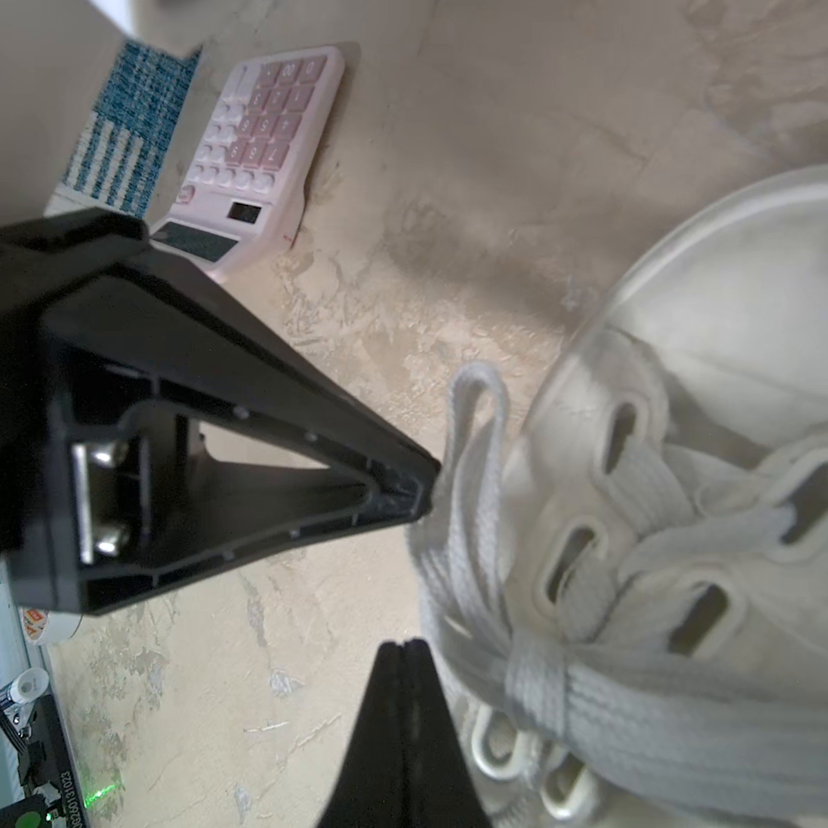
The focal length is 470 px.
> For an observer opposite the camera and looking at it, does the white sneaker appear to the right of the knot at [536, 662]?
no
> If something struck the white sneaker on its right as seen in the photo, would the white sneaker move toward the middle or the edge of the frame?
the middle
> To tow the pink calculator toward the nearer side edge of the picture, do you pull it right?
no
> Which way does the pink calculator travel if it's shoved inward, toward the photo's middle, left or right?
right
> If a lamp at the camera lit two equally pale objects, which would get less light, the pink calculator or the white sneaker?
the pink calculator
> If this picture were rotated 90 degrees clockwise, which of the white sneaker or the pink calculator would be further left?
the white sneaker
